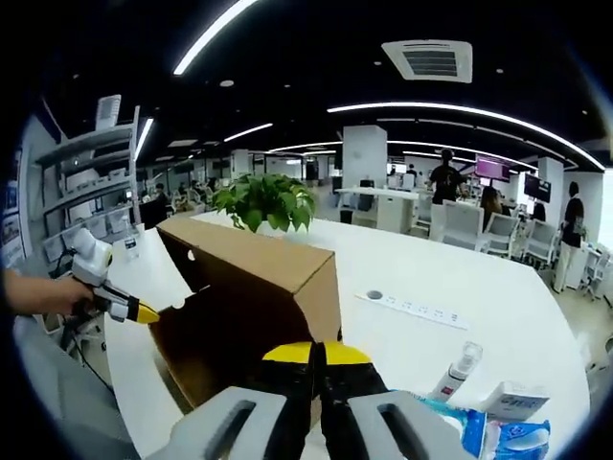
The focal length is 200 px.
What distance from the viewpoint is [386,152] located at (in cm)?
518.7

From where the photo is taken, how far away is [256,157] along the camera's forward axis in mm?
5559

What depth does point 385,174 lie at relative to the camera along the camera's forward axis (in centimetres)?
524.4

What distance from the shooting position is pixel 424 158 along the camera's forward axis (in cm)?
521.8

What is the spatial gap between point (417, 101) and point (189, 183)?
258.48 inches

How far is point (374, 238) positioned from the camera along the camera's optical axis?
2.981 feet

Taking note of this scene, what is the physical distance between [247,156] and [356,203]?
360.3cm

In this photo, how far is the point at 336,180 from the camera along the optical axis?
545.2 centimetres

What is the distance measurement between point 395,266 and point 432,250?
10.80 inches

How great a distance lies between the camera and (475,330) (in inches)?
12.52

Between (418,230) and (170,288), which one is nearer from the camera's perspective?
(170,288)

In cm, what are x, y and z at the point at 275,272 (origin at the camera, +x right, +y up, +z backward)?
(-2.1, -1.4, -10.3)

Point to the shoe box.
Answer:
(254, 307)

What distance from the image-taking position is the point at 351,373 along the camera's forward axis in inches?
2.82

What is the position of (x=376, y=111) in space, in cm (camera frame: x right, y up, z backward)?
(152.6, 336.4, -408.5)

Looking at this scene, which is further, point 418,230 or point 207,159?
point 207,159

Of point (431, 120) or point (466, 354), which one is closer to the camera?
point (466, 354)

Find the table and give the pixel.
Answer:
(498, 298)

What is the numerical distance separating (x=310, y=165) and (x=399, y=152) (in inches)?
113.80
